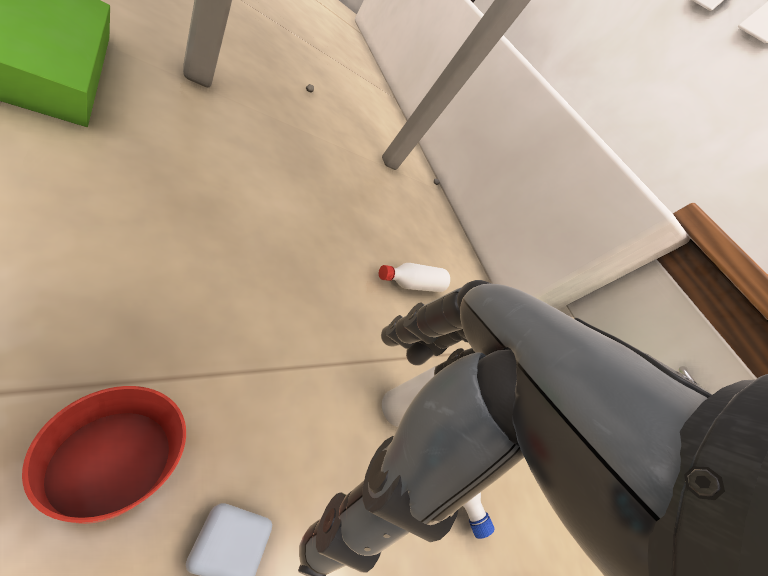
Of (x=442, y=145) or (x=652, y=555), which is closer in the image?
(x=652, y=555)

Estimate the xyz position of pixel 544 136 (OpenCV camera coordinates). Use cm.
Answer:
(43.8, -41.4, 84.3)

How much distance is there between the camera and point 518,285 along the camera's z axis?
2.835 ft

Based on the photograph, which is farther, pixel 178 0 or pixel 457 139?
pixel 457 139

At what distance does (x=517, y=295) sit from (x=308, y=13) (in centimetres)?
171.2

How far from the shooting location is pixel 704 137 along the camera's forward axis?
122.7 cm

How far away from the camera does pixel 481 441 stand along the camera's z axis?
0.077 meters

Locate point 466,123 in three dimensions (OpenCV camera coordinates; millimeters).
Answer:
(281, -560, 1051)

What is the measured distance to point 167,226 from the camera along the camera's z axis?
0.426 metres

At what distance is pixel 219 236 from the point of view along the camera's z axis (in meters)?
0.466

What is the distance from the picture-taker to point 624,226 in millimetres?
688

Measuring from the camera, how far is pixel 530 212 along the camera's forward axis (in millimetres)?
855

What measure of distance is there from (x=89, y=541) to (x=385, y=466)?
0.315 metres

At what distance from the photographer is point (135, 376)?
1.043 feet

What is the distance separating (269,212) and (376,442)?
16.58 inches

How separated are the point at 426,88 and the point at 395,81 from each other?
0.776 feet

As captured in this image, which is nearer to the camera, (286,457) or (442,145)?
(286,457)

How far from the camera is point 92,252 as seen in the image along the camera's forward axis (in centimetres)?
35.5

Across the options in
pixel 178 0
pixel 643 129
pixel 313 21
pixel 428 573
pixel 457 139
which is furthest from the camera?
pixel 643 129

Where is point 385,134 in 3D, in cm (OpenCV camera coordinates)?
(0.5, -54.1, 108.6)

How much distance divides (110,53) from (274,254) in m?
0.456

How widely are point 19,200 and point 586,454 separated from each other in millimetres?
538

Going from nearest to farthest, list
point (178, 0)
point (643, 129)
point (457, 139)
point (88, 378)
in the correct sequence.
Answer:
point (88, 378), point (178, 0), point (457, 139), point (643, 129)
